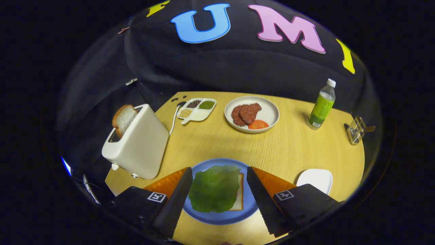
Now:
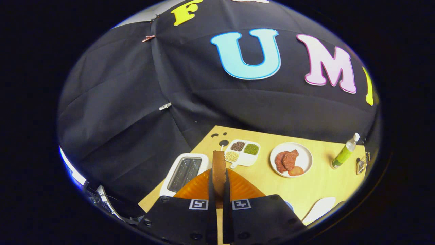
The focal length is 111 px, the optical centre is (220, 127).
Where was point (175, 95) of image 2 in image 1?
[141, 70]
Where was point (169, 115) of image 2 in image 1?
[136, 89]
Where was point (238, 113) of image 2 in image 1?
[196, 76]
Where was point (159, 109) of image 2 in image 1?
[126, 84]
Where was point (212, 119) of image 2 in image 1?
[174, 87]
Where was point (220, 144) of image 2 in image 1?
[177, 105]
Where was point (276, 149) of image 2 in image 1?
[233, 103]
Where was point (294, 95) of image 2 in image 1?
[249, 51]
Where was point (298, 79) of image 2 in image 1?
[252, 37]
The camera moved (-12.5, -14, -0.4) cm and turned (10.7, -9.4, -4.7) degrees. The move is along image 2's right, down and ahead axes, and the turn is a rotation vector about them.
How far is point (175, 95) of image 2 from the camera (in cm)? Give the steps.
Match in image 1: (141, 70)
Lens distortion: too large to triangulate
Estimated depth ≈ 77.1 cm
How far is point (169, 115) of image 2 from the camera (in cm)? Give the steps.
Match in image 1: (136, 89)
Lens distortion: too large to triangulate
Estimated depth ≈ 81.6 cm
